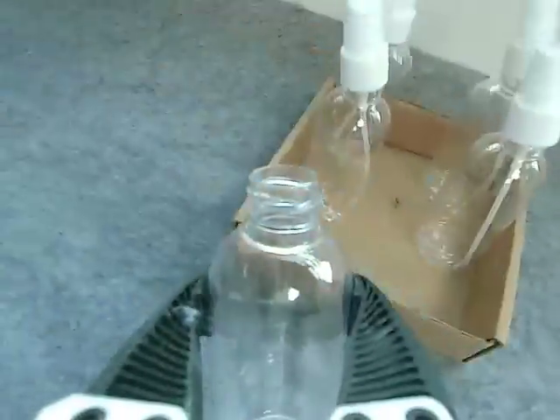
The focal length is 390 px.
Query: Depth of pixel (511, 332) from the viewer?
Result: approximately 237 millimetres
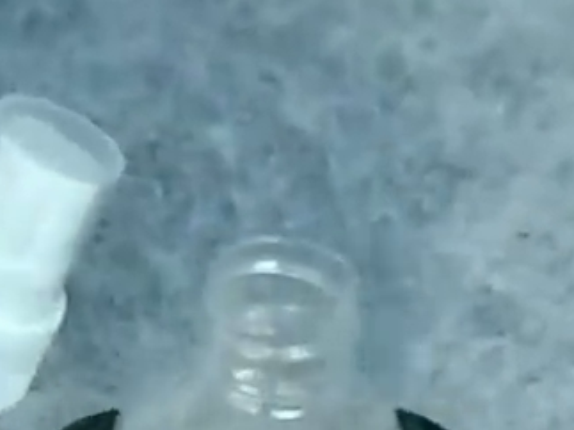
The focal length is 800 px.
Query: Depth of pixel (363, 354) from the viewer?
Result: approximately 119 millimetres
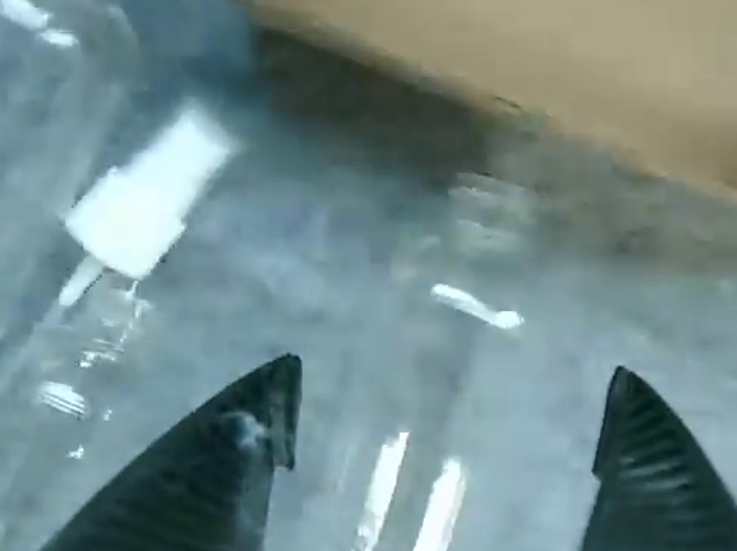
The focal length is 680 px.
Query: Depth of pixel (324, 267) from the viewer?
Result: approximately 174 millimetres
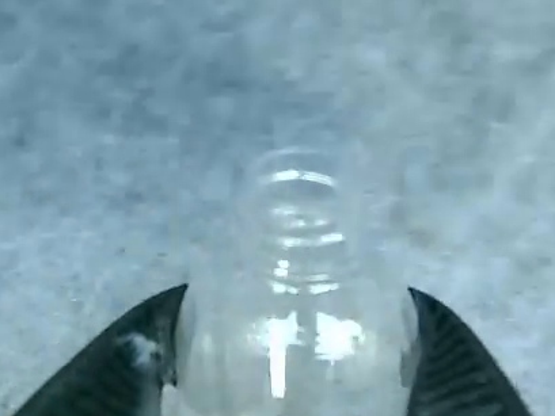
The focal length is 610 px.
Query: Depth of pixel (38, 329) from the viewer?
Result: approximately 151 millimetres
